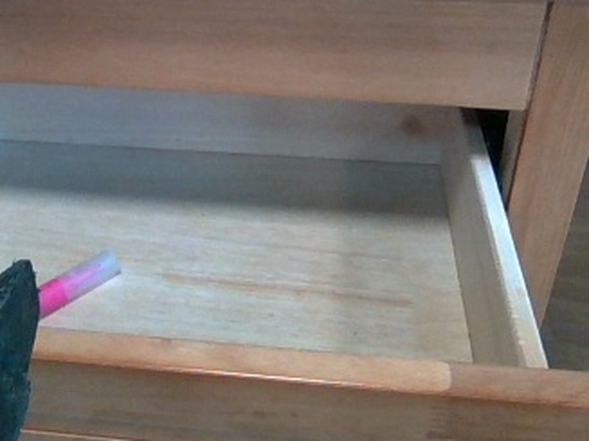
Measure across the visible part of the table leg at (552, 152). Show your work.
True span ≈ 4.3 cm
Edges: (509, 141), (586, 162)
Span in pixels = √((586 − 509)² + (162 − 141)²) = 80 px
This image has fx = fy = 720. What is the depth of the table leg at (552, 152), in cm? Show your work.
Distance = focal length × true span ÷ span in pixels = 720 × 4.3 ÷ 80 = 38.7 cm
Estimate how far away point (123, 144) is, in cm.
55.0
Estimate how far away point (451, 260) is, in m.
0.436
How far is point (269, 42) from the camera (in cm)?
37.1
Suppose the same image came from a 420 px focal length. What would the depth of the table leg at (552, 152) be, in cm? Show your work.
Distance = focal length × true span ÷ span in pixels = 420 × 4.3 ÷ 80 = 22.6 cm
